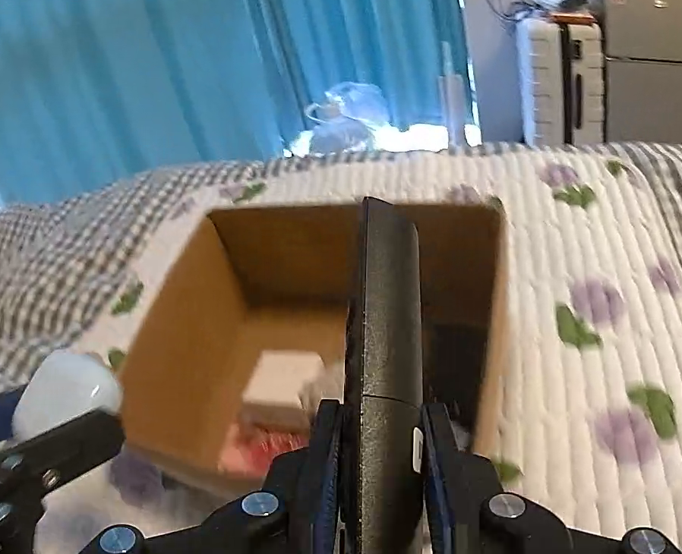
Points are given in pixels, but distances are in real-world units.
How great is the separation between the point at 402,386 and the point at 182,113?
5.519ft

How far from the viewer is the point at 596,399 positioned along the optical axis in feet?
0.912

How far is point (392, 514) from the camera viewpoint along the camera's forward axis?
89 millimetres

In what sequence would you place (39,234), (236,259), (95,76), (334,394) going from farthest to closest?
(95,76), (39,234), (236,259), (334,394)

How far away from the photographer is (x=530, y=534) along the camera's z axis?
66 mm

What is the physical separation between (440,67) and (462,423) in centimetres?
208.8

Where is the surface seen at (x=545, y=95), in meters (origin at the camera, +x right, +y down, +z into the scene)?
(0.730, -0.672, 1.499)

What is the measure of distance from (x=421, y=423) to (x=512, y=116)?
86.41 inches

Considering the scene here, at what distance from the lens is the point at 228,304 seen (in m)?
0.391

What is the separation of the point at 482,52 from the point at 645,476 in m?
2.040

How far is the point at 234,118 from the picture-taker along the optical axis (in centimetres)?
187.6

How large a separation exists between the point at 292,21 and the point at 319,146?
87.4cm

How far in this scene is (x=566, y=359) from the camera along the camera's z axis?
0.311 m

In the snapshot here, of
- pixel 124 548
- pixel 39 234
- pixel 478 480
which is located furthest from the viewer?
pixel 39 234

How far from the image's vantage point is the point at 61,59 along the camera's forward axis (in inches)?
41.50

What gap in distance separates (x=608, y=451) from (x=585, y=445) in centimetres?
1.7

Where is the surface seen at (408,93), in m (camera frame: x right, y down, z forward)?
(0.312, -0.889, 2.133)

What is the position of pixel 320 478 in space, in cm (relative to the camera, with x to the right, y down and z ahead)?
(-0.5, 4.1, 8.9)

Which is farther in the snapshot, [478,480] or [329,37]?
[329,37]

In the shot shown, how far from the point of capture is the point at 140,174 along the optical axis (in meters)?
0.685

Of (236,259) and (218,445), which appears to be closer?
(218,445)

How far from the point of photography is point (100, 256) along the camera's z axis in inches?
20.00

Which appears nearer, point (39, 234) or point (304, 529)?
point (304, 529)
